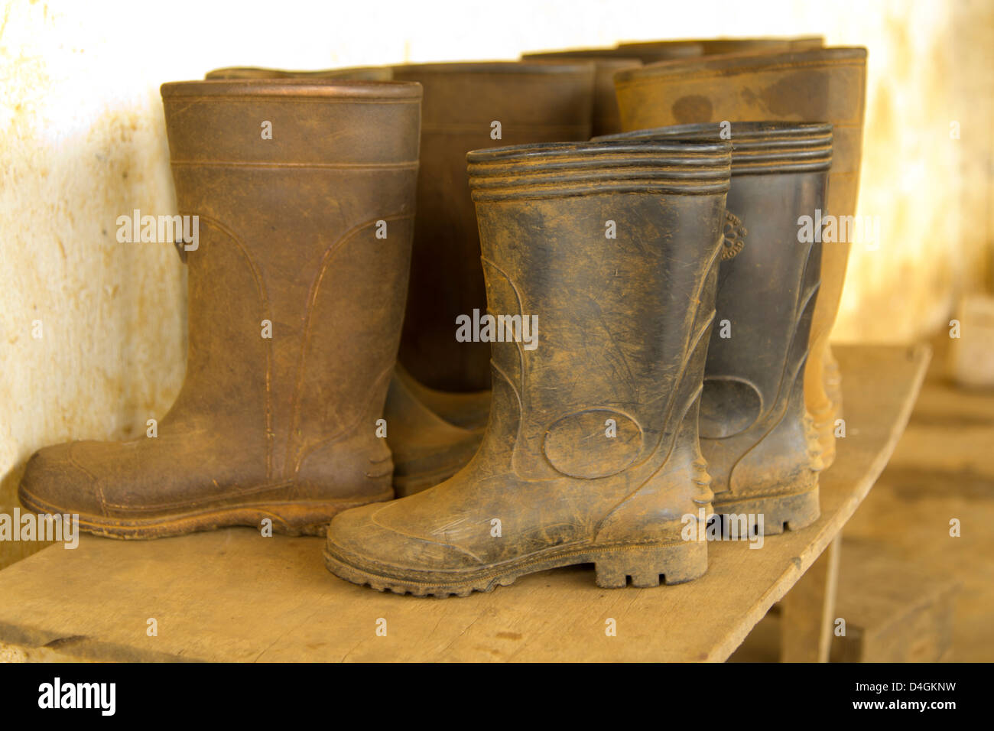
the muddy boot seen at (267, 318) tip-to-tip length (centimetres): 37
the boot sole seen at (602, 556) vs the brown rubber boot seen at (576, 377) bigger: brown rubber boot
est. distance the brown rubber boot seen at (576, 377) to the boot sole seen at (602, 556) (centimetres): 13
